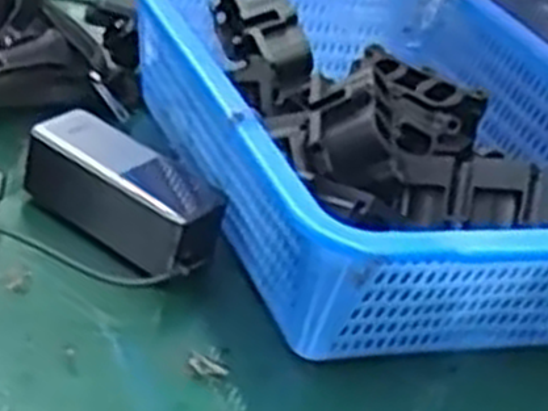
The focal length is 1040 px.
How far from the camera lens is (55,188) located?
2.208ft

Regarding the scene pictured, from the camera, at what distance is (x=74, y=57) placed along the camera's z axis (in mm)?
808

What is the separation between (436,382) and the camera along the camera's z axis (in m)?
0.672

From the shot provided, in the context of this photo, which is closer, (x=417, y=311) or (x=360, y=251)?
(x=360, y=251)

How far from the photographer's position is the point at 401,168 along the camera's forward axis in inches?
26.05

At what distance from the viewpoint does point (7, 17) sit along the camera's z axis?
80.4cm

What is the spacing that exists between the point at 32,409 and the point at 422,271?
219mm

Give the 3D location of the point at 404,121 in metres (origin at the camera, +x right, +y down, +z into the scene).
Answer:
(0.084, -0.055, 0.712)

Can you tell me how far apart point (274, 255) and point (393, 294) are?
78 mm

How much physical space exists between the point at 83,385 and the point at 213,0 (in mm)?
392

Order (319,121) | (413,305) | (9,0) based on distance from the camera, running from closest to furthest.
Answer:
(413,305), (319,121), (9,0)

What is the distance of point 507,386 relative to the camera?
0.722 meters

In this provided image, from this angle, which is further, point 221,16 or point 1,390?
point 221,16

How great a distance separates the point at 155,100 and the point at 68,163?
17.2 centimetres

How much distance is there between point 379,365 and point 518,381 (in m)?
0.135

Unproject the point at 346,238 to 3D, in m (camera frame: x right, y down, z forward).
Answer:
(0.035, 0.016, 0.518)

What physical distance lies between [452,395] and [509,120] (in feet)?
0.806

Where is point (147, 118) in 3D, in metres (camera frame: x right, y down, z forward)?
(-0.101, -0.070, 0.837)

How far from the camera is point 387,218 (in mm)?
556

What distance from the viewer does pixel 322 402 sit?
2.001ft

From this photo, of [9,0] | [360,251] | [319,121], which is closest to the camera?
[360,251]

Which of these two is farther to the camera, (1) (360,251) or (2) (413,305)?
(2) (413,305)

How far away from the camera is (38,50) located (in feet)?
2.618
